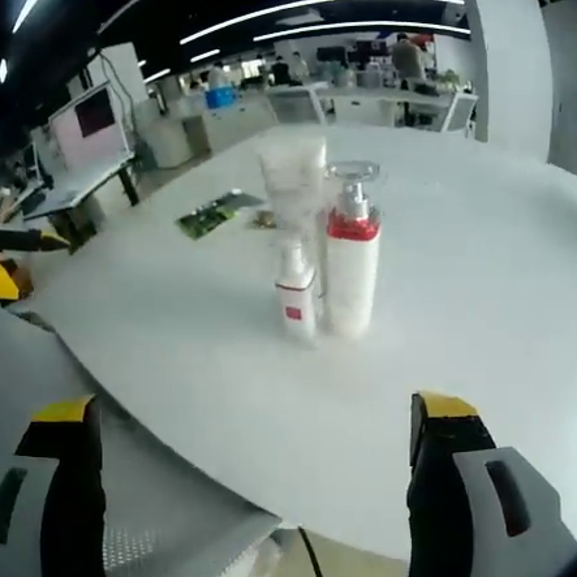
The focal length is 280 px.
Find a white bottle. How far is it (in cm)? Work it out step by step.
Pixel: (297, 278)
Edges: (276, 291), (314, 289)
Size in the image = sqrt((314 - 276)**2 + (291 - 289)**2) = 38 px
Actual size ~ 3.1 cm
Depth = focal length * actual size / size in the image = 280 * 3.1 / 38 = 22.8 cm
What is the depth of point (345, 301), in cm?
23.0
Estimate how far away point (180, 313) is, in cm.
34.6
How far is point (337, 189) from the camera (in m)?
0.179
